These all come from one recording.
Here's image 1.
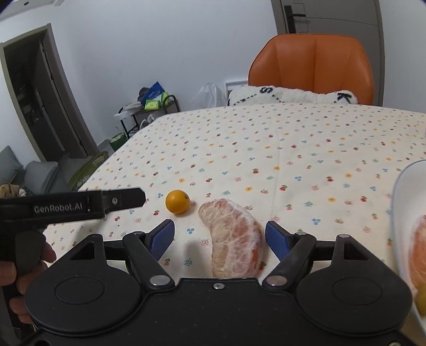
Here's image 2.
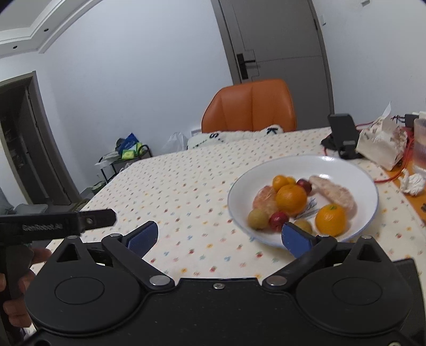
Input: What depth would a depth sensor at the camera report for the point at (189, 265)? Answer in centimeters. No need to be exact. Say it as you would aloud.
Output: Twenty-three centimetres
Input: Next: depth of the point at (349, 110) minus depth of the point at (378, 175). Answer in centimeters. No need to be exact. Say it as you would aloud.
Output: Ninety-four centimetres
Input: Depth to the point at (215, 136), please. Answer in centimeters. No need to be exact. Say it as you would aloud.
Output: Eighty-eight centimetres
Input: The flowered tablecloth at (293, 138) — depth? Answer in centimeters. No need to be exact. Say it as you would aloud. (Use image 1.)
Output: Twenty-seven centimetres
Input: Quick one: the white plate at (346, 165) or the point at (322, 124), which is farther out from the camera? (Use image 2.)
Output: The point at (322, 124)
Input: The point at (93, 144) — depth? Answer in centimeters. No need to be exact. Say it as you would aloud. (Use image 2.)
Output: Two hundred eleven centimetres
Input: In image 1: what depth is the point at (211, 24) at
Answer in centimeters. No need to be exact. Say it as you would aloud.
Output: One hundred twenty-four centimetres
